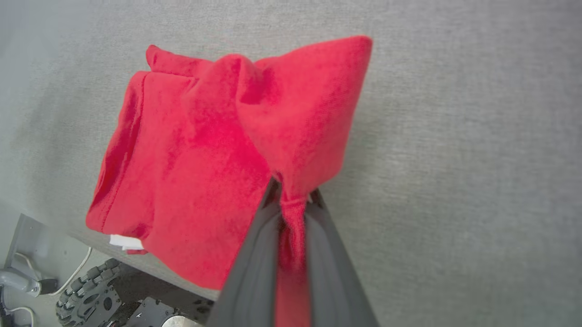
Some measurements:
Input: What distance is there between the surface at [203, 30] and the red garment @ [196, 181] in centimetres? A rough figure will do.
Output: It comes to 17 cm.
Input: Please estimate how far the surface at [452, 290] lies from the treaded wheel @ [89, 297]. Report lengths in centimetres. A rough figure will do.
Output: About 65 cm, straight-line.
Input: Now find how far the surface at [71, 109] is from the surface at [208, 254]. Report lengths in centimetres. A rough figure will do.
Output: Estimated: 27 cm.
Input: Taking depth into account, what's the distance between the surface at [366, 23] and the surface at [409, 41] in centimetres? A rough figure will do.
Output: roughly 4 cm
